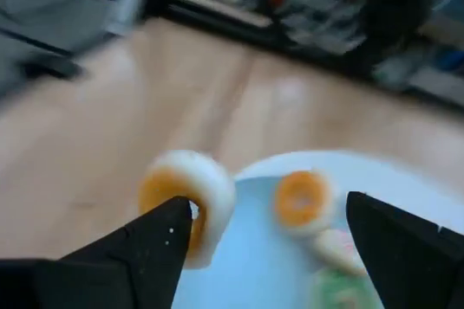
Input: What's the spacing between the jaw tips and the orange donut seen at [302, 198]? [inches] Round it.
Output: 4
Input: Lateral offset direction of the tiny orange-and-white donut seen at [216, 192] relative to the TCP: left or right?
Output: left
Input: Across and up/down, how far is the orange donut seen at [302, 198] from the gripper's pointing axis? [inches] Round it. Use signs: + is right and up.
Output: [1, -2]
